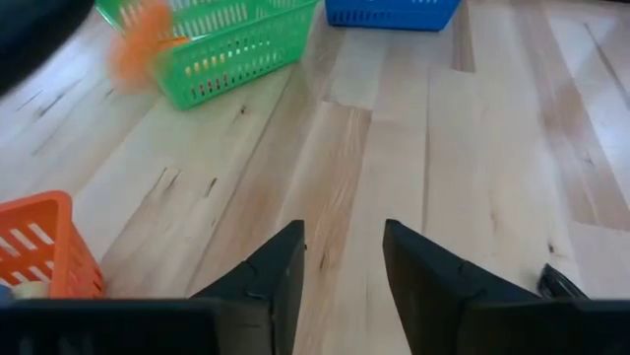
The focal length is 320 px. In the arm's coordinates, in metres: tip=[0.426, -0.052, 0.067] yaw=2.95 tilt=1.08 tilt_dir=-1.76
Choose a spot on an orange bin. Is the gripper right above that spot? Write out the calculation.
Orange bin: pixel (44, 251)
Going straight down, the gripper lands at: (338, 312)
Gap right in the picture ~ -0.138 m
Gap up in the picture ~ 0.015 m
Picture right, in the arm's axes = (cos(yaw), sin(yaw)) = (cos(2.95), sin(2.95)) = (-0.982, 0.190)
Picture up, in the arm's axes = (-sin(yaw), cos(yaw)) = (-0.190, -0.982)
Move = gap right * picture right + gap up * picture up = -0.138 * (-0.982, 0.190) + 0.015 * (-0.190, -0.982) = (0.133, -0.041) m
New position = tip + move = (0.426, -0.052) + (0.133, -0.041) = (0.559, -0.093) m
Length of the move = sqrt(0.133**2 + (-0.041)**2) = 0.139 m
Lined up (within 0.02 m)? 0.139 >= 0.02, so no
